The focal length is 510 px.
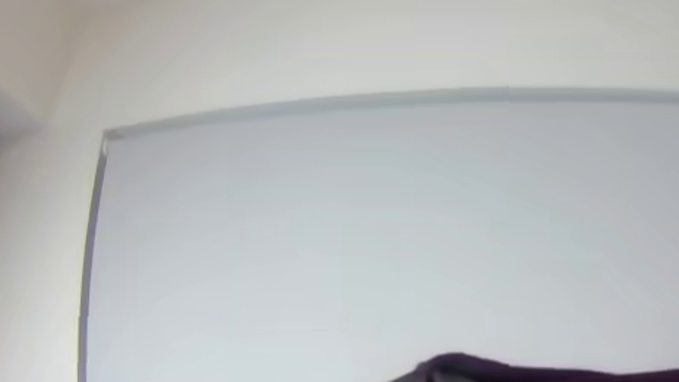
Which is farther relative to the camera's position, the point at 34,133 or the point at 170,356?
the point at 34,133

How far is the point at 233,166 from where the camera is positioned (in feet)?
3.262

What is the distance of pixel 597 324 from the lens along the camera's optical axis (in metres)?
0.761

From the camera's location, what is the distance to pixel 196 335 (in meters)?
0.884

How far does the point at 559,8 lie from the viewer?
3.320 feet

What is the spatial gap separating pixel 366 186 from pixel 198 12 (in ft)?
2.135

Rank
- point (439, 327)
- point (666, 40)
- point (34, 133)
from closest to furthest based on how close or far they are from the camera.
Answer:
point (439, 327) < point (666, 40) < point (34, 133)

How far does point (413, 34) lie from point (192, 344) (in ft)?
2.496

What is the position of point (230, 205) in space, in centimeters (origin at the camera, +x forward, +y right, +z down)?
(96.5, -21.2, 2.5)

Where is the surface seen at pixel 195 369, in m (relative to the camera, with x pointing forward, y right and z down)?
(0.862, -0.274, 0.317)

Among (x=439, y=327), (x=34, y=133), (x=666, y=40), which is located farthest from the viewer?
(x=34, y=133)

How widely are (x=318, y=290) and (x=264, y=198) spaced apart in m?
0.209

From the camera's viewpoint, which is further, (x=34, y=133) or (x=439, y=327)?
(x=34, y=133)

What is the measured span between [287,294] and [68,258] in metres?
0.525

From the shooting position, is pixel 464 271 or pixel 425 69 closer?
pixel 464 271

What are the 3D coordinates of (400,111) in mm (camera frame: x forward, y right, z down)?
(972, 115, -155)

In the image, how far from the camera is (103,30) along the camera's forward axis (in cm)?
124.0

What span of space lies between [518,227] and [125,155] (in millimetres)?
838

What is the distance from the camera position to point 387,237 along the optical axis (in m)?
0.884

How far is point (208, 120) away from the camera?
1.045 m

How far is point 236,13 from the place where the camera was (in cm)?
114.5

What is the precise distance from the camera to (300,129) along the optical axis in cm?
99.6

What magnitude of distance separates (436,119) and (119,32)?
0.874 metres
